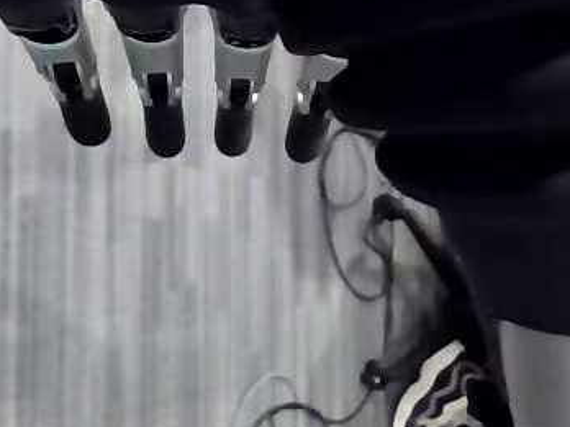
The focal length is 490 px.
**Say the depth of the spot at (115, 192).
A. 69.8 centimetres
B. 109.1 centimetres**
A.

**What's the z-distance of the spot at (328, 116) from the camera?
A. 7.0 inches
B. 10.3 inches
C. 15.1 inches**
A.

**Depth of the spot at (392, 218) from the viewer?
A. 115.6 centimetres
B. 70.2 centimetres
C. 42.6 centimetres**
A.

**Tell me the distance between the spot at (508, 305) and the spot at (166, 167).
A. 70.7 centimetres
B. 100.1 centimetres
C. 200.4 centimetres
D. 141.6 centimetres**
A.

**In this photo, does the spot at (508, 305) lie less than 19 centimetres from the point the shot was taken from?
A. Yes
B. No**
A.

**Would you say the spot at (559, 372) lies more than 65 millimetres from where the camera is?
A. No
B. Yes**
B.

